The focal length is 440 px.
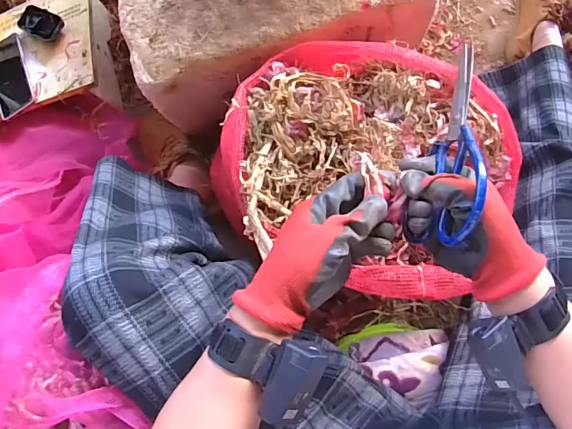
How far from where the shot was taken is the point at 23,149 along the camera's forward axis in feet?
2.167

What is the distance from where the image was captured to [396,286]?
454 mm

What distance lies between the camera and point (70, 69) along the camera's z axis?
0.659m

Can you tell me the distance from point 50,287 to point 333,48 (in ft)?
1.537

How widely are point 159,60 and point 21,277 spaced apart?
0.333 m

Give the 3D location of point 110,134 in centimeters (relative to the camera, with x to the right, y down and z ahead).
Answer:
(-32.4, -13.7, 74.6)

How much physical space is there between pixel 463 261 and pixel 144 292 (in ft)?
0.882

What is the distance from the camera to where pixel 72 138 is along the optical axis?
27.14 inches

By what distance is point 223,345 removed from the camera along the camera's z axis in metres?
0.325

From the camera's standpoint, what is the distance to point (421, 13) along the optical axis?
55.2 cm

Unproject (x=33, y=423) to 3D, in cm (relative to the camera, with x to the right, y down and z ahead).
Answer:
(-27.1, 23.8, 37.6)

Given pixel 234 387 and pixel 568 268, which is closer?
pixel 234 387

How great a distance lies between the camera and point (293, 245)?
333 millimetres

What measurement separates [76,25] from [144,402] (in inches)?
25.11

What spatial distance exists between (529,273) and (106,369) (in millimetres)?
365

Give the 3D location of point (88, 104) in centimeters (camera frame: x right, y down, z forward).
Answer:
(-35.5, -18.2, 70.2)

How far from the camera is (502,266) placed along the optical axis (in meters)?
0.310

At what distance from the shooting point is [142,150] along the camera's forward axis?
78.0 cm

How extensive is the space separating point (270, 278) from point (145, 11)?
41.8cm
